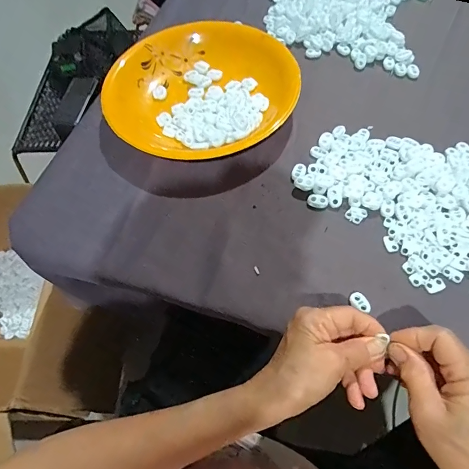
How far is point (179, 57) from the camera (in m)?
0.463
